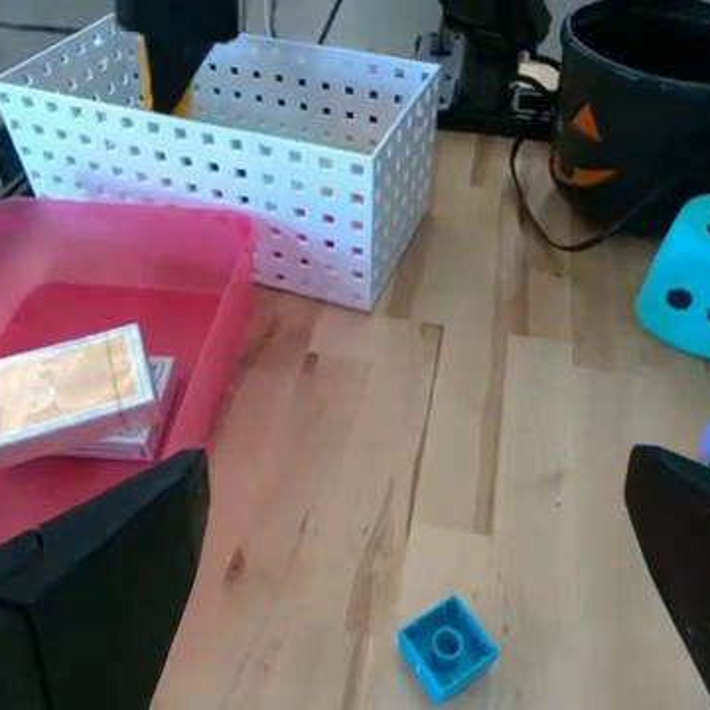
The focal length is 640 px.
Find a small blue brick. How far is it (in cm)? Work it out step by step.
Pixel: (448, 647)
Opposite edges: (414, 671), (480, 627)
Apparent size = sqrt((480 - 414)^2 + (671 - 627)^2) = 79 px
True size: about 3.5 cm
Depth = focal length * true size / apparent size = 640 * 3.5 / 79 = 28.4 cm
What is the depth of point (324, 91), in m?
0.50
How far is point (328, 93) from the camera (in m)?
0.50
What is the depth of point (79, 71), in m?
0.50
